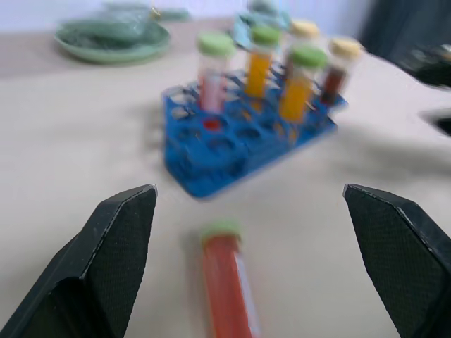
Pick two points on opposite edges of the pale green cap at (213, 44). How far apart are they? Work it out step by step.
Real span ≈ 3.5 cm
Edges: (197, 44), (233, 44)
Apparent span = 233 − 197 = 36 px
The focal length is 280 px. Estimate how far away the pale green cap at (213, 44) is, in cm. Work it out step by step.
Distance from the camera = focal length × real span / apparent span = 280 × 3.5 / 36 = 27.2 cm
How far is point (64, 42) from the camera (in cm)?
46.3
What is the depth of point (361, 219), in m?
0.092
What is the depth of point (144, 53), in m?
0.482
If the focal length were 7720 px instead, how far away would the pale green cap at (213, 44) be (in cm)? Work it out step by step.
Distance from the camera = focal length × real span / apparent span = 7720 × 3.5 / 36 = 750.6 cm
